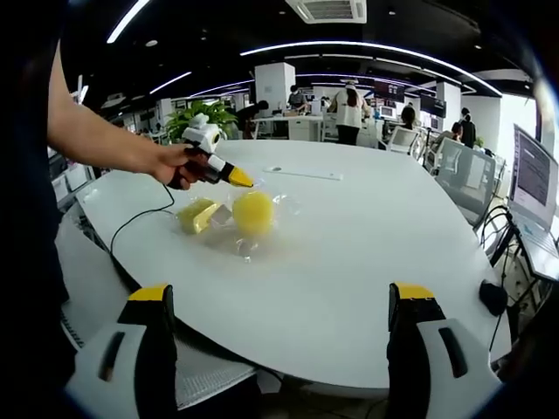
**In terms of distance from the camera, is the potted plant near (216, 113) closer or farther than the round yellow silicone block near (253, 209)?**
Farther.

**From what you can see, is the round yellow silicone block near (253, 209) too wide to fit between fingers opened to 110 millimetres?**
No.

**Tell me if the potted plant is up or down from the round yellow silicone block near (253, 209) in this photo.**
Up.

